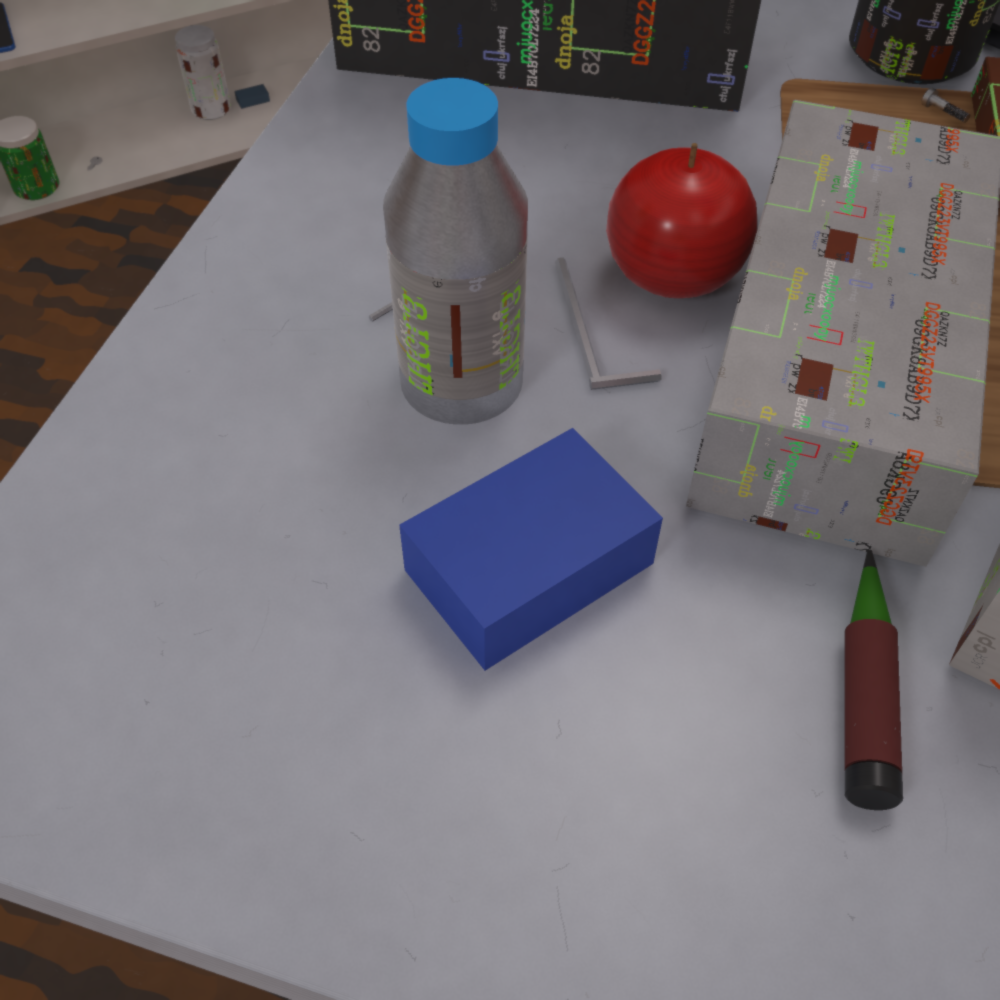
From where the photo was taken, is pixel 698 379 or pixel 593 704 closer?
pixel 593 704

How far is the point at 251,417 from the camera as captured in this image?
450 millimetres

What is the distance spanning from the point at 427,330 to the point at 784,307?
0.132m

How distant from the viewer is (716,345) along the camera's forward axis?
0.476 m

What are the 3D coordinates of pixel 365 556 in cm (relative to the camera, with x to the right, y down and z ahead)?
(-5.0, 2.1, 40.9)

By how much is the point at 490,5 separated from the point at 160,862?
0.434 metres

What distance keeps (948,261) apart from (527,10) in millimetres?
260

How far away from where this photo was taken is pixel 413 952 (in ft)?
1.065

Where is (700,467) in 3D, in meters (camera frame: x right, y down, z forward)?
(0.073, -0.012, 0.400)

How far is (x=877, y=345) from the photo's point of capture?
1.293 feet

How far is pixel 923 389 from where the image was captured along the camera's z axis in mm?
381

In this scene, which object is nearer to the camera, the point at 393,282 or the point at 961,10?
the point at 393,282

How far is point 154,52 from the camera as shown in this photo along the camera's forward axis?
2.024 m

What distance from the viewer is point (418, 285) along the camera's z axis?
1.292ft

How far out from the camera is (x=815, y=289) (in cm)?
41.2

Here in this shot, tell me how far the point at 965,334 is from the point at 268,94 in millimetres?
1912

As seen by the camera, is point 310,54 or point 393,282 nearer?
point 393,282

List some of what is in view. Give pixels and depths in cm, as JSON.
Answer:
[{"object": "box", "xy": [859, 337], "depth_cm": 39.7}, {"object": "block", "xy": [529, 546], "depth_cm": 37.7}]
